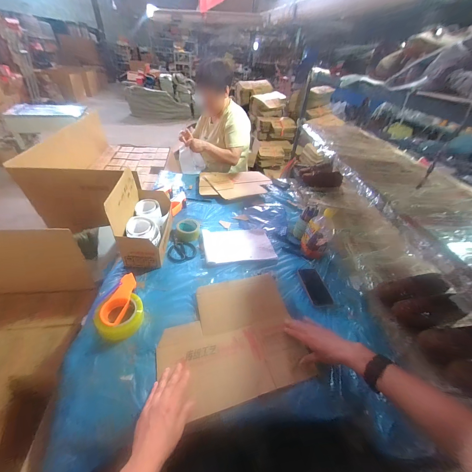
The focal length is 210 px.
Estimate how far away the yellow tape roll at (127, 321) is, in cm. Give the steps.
Opposite edges: (94, 326), (144, 310)
Actual span ~ 13.6 cm
Apparent span = sqrt((144 - 94)**2 + (326 - 310)**2) = 52 px
Distance from the camera = focal length * actual span / apparent span = 210 * 13.6 / 52 = 54.9 cm
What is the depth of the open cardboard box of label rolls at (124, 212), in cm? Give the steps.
Opposite edges: (125, 169), (158, 268)
Actual span ~ 37.3 cm
Apparent span = sqrt((158 - 125)**2 + (268 - 169)**2) = 104 px
Distance from the camera = focal length * actual span / apparent span = 210 * 37.3 / 104 = 75.3 cm
